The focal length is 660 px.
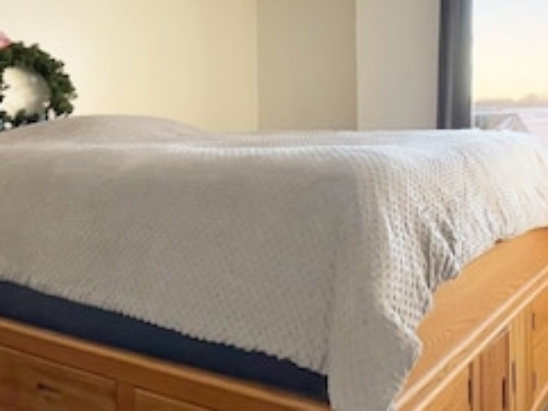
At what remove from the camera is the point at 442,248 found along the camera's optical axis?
53.2 inches

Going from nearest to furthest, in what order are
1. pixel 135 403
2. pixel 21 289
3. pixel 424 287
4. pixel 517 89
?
pixel 424 287
pixel 135 403
pixel 21 289
pixel 517 89

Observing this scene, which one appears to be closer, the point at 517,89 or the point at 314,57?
the point at 517,89

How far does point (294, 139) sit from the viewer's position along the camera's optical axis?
7.72 ft

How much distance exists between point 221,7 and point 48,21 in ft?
4.46

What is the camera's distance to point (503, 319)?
1.84m

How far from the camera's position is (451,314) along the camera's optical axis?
5.00 ft

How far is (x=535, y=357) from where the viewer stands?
7.13ft

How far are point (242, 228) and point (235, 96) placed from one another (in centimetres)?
341

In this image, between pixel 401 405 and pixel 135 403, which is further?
pixel 135 403

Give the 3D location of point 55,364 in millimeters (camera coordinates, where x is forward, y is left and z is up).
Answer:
(1823, 567, -423)

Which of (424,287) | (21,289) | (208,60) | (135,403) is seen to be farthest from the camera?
(208,60)

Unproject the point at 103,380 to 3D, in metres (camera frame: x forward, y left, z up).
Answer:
(1.69, 0.41, -0.44)

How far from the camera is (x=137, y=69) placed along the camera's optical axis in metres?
4.03

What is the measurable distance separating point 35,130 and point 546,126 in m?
2.66

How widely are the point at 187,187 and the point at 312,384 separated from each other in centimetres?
53

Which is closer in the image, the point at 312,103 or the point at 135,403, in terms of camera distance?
the point at 135,403

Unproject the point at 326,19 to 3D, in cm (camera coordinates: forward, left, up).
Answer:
(446, -37, 126)

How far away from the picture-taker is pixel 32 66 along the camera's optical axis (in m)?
3.40

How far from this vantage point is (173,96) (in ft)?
14.0

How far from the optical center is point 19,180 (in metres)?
2.04

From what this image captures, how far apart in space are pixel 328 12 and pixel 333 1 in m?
0.08

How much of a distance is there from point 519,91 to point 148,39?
2.23 m
